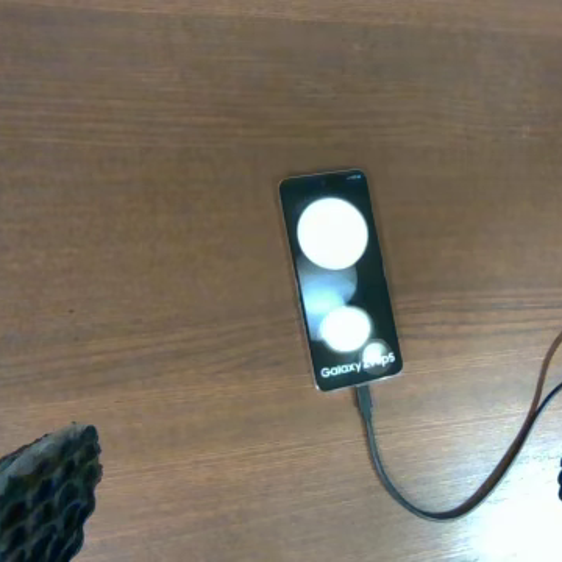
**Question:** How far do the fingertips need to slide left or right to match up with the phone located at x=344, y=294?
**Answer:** 0.001 m to the right

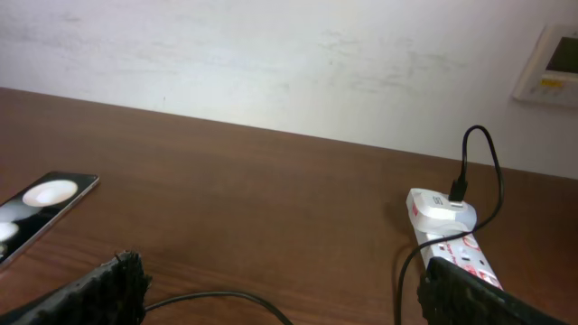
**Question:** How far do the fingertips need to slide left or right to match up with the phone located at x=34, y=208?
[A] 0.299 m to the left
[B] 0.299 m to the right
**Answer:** [A] 0.299 m to the left

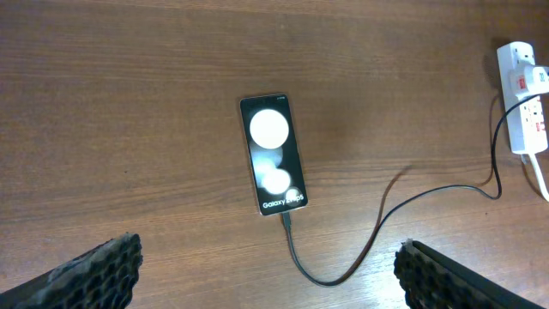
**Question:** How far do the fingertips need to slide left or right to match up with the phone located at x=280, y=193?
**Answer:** 0.008 m to the right

